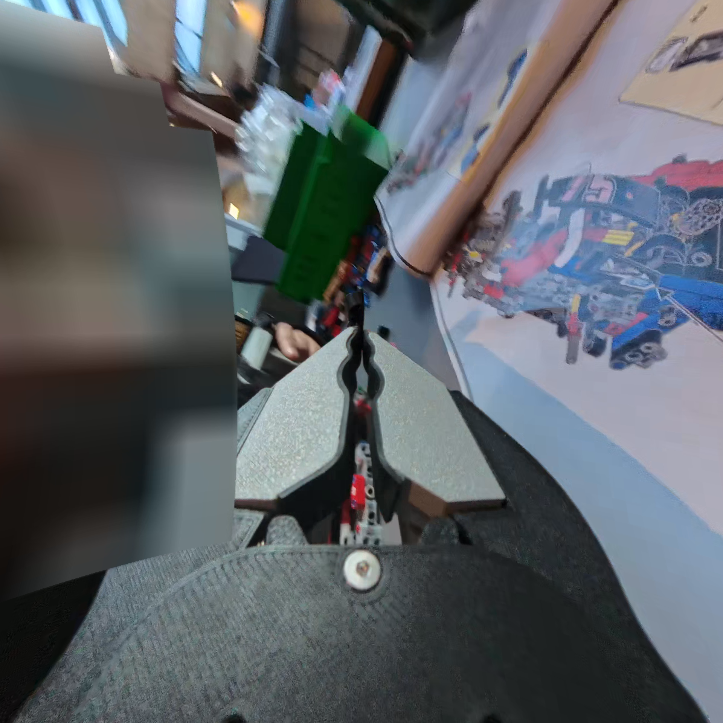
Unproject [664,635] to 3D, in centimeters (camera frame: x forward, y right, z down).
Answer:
(7.5, 7.5, 6.8)

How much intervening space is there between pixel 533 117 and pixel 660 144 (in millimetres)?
88

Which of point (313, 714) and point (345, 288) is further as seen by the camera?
point (345, 288)

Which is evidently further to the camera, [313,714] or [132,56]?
[132,56]

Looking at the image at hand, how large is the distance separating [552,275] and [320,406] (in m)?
0.12

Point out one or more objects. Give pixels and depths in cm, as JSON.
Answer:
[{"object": "green bin", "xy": [324, 203], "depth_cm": 46.0}]

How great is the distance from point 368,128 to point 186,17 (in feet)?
24.43

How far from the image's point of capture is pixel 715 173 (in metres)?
0.09

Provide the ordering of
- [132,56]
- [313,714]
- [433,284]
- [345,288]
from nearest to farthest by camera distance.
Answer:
[313,714], [433,284], [345,288], [132,56]

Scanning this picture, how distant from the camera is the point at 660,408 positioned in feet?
0.29

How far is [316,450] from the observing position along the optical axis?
75 mm

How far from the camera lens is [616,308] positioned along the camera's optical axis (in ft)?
0.34

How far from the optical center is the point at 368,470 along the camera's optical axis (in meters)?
0.23

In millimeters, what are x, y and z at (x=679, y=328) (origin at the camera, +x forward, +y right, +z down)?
(88, 92, -9)

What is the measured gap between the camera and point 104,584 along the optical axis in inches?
2.02

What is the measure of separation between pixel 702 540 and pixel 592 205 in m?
0.12

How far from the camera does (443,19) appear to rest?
0.41m

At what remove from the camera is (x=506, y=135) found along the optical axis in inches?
6.81
